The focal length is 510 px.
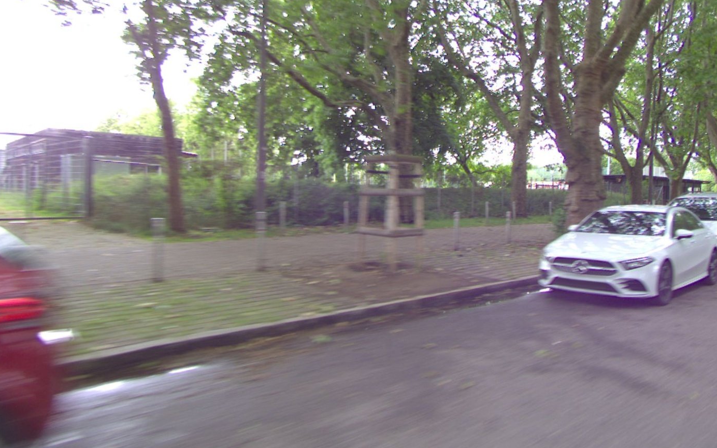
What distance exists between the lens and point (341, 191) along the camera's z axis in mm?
21448

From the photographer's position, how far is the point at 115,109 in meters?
67.8

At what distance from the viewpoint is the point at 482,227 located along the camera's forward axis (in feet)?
61.2

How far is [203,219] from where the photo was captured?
50.3 feet

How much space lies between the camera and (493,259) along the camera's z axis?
11.2m

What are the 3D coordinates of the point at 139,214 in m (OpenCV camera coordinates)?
(-6.07, -0.27, 14.17)

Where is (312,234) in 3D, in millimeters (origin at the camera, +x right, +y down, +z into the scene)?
(-1319, 277, 14502)

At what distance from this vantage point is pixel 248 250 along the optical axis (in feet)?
36.2

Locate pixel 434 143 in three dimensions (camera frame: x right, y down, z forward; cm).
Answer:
(431, -441, 2906)

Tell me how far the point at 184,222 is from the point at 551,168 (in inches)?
1002

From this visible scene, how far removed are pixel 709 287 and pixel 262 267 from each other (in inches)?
306

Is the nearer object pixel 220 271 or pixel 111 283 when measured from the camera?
pixel 111 283

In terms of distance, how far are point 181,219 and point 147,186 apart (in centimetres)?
428

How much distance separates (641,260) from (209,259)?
23.7ft

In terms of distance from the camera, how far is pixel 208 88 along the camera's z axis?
60.4 ft

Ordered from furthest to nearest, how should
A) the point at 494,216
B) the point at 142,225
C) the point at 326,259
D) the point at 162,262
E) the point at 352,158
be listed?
the point at 352,158 > the point at 494,216 > the point at 142,225 > the point at 326,259 > the point at 162,262

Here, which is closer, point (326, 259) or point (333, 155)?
point (326, 259)

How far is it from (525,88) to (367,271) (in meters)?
18.5

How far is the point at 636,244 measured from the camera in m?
7.64

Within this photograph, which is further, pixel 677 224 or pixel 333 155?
pixel 333 155

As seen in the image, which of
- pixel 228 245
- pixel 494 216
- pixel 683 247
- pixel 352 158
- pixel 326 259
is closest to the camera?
pixel 683 247

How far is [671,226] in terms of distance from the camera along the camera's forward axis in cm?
816

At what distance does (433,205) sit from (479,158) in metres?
28.9
